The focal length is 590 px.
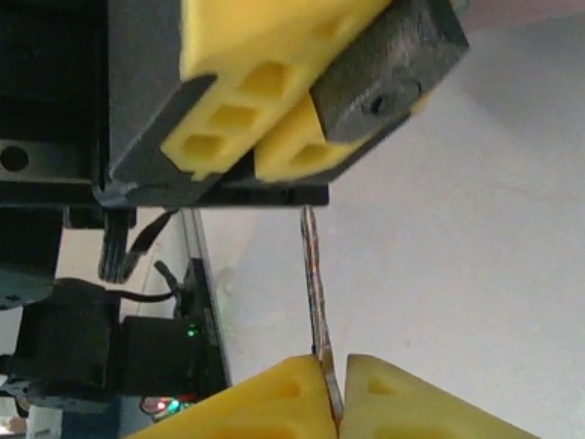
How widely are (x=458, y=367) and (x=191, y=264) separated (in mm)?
381

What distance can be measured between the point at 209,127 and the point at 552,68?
0.120m

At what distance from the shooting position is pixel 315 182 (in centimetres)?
15.7

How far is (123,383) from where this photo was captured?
46.0cm

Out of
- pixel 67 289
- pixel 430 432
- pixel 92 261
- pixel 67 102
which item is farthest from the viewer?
pixel 92 261

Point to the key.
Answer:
(313, 267)

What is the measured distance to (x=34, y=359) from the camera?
0.420 meters

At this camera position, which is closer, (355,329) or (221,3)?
(221,3)

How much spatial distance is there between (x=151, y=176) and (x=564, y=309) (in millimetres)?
117

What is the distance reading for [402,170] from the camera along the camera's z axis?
0.254m

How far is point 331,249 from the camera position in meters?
0.309

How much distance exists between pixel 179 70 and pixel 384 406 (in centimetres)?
6.2

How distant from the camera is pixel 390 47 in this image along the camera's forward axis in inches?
3.78

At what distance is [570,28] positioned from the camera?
17.2cm

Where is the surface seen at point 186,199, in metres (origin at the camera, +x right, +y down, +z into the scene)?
(-0.025, -0.005, 0.144)

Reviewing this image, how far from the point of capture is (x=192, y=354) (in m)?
0.474

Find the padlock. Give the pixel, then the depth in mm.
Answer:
[387,62], 97 mm

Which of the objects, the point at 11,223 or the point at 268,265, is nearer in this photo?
the point at 11,223

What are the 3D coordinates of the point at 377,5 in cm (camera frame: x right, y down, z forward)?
(1.4, -3.5, 9.5)
